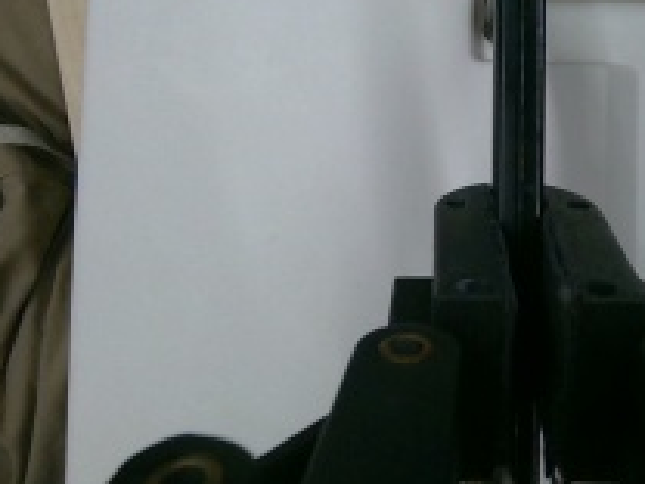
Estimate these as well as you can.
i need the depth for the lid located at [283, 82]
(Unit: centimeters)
~13.7 cm
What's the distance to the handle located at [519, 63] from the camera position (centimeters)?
~8.3 cm
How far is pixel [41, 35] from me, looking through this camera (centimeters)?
~45.5 cm
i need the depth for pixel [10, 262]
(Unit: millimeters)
~442 mm
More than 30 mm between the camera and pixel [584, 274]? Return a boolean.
true
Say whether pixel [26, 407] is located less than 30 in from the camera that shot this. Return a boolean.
true
